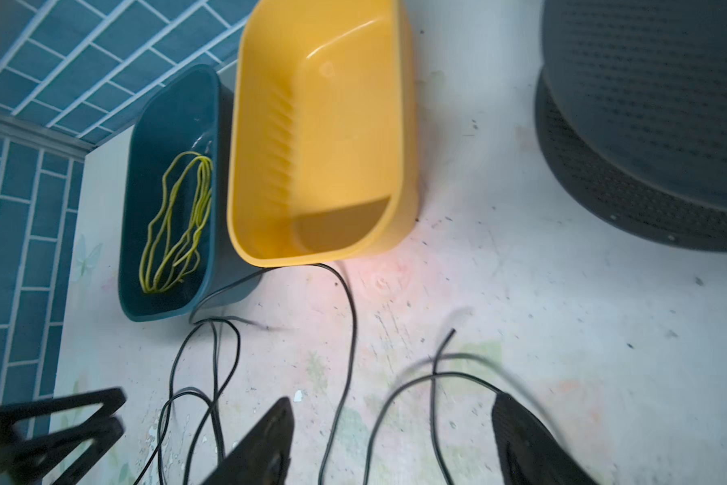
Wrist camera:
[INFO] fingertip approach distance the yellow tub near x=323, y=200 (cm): 20.7
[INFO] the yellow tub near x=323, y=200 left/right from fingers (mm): 64 to the left
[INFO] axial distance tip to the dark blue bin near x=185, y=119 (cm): 32.5
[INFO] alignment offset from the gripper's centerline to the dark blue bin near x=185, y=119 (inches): 10.1 to the left, 2.9 up
